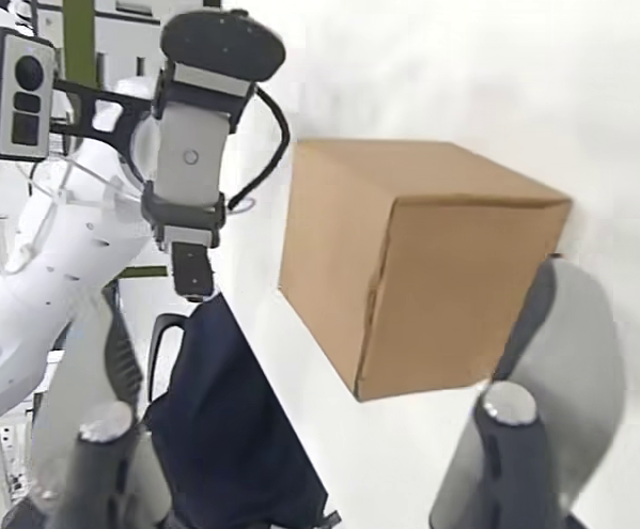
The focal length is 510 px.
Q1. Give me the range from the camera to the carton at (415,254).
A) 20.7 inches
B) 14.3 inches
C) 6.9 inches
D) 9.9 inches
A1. C

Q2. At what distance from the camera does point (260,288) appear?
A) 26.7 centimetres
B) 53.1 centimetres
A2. B

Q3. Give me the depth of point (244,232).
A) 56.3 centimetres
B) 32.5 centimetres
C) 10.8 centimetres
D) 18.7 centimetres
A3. A

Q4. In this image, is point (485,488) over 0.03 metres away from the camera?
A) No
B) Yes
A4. B

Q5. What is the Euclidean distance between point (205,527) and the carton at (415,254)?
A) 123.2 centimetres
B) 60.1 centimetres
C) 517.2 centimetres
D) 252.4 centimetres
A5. B

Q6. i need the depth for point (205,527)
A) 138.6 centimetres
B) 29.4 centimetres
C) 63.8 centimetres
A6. C

